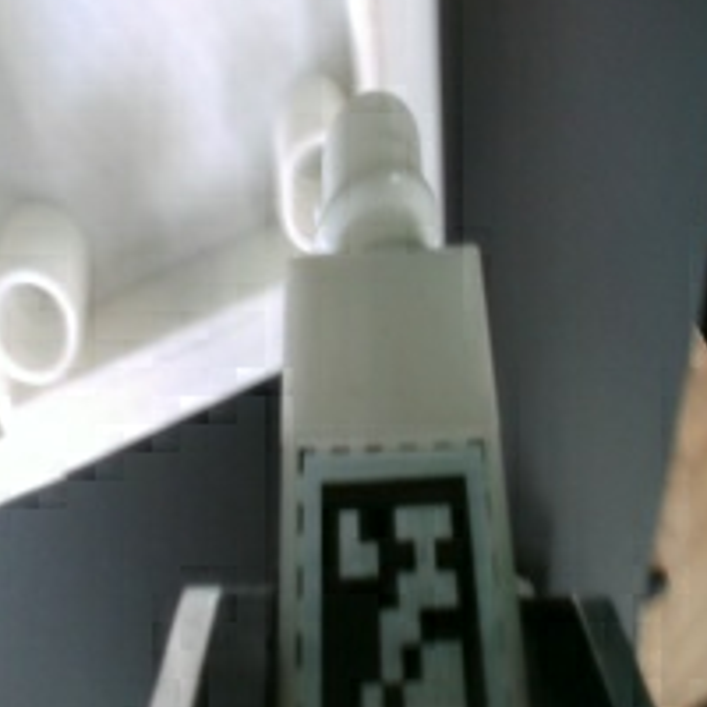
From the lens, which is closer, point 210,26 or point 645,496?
point 210,26

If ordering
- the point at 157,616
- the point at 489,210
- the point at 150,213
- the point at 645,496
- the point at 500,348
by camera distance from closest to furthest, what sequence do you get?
1. the point at 150,213
2. the point at 489,210
3. the point at 500,348
4. the point at 157,616
5. the point at 645,496

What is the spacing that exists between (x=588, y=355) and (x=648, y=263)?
0.141ft

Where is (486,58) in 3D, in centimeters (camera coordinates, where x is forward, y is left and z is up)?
(24.0, -5.7, 7.2)

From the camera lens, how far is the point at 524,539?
1.292ft

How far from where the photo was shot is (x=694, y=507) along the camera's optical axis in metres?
1.747

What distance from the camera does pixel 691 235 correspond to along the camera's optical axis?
0.307m

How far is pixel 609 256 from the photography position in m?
0.301

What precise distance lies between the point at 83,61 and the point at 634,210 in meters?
0.261

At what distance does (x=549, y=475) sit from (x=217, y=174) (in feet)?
0.812

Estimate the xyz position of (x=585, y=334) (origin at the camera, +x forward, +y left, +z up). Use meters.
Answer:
(0.322, -0.133, 0.006)

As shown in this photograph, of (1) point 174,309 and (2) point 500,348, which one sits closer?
(1) point 174,309

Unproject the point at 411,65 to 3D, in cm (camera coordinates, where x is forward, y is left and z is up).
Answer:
(20.1, -2.1, 5.9)

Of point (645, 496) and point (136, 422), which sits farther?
point (645, 496)

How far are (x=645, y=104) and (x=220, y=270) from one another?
0.204 metres

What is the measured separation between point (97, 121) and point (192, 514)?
14.3 centimetres

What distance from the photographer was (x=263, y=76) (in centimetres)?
21.9

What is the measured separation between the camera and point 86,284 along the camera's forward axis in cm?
23.2

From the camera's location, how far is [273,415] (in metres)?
0.298

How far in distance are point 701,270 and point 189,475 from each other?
0.296m

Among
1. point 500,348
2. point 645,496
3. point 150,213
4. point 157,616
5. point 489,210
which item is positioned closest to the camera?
point 150,213

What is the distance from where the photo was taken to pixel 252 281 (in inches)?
9.19

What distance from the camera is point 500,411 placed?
335mm
